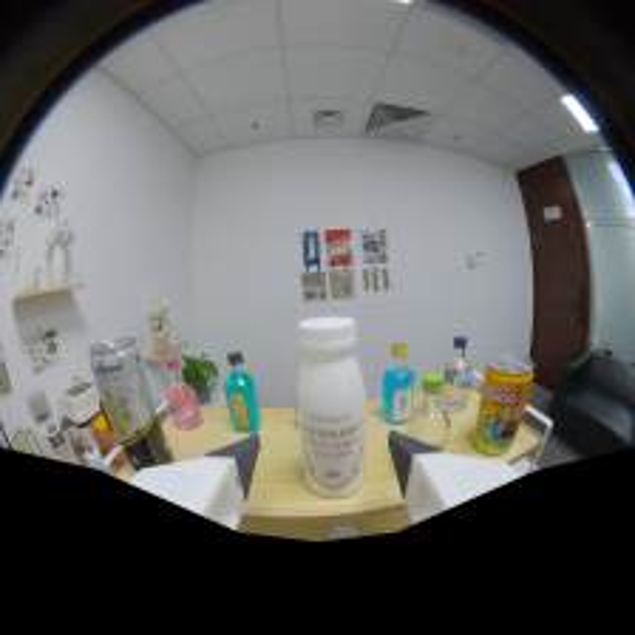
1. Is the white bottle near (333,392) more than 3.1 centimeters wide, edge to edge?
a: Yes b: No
a: Yes
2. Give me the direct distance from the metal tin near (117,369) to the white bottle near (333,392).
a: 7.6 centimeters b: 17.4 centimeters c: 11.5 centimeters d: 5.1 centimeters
b: 17.4 centimeters
